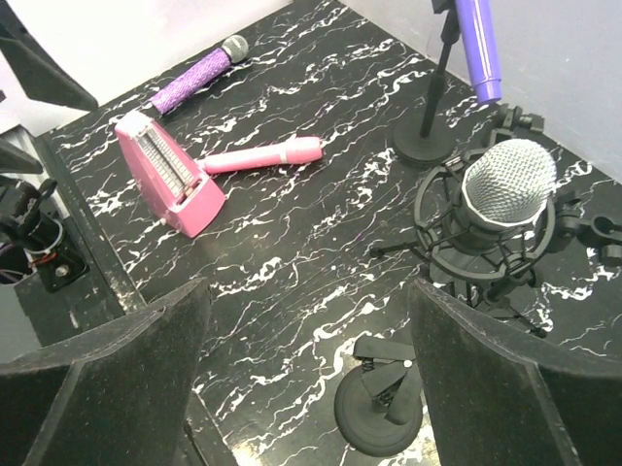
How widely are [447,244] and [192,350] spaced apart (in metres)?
0.20

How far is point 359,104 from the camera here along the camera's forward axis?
73.3cm

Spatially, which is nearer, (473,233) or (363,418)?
(473,233)

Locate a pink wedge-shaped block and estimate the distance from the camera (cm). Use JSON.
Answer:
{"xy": [166, 175], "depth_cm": 54.0}

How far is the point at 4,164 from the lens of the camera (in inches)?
11.83

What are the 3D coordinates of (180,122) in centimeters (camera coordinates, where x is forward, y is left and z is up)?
(75.0, 25.9, 22.6)

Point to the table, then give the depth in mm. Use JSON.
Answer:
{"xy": [282, 243], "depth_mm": 605}

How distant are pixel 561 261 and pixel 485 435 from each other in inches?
22.48

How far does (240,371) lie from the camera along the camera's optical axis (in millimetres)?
518

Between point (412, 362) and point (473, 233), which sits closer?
point (412, 362)

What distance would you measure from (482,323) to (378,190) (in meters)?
0.55

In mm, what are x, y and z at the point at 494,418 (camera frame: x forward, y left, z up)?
(79, -38, -38)

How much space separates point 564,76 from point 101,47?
851 millimetres

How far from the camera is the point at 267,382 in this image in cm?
50.8

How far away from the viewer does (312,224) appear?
24.25 inches

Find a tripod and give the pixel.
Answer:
(380,413)

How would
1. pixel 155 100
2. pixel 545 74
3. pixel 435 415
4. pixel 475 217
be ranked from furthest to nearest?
pixel 155 100 → pixel 545 74 → pixel 475 217 → pixel 435 415

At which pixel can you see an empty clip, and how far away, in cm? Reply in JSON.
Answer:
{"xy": [389, 380], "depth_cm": 21.1}

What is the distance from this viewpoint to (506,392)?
0.243ft

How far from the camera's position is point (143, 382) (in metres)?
0.09

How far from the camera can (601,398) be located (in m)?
0.05
